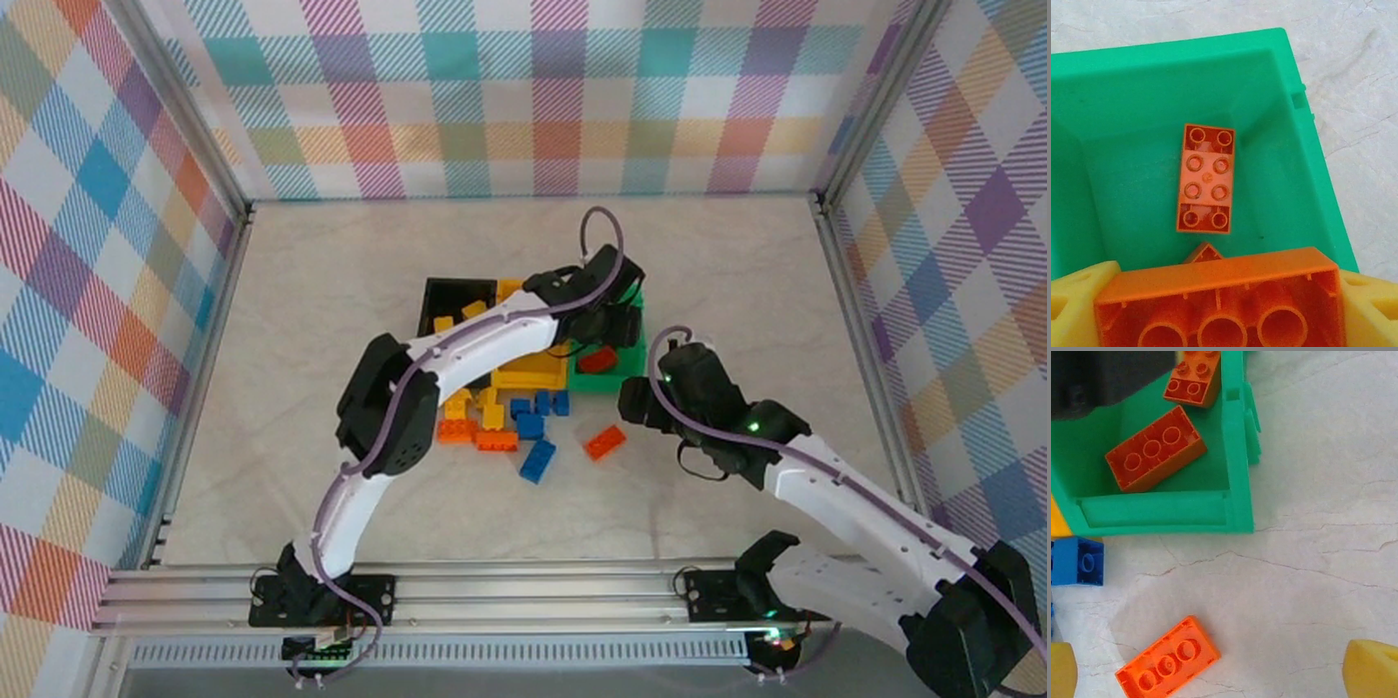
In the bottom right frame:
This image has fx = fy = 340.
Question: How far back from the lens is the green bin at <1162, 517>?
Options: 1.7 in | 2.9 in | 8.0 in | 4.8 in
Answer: 8.0 in

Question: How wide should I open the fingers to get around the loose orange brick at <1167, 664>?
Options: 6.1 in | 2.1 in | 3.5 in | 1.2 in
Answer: 1.2 in

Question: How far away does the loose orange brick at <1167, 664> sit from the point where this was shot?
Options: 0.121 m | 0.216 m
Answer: 0.216 m

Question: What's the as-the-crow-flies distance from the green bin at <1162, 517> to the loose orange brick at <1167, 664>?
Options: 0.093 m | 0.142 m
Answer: 0.093 m

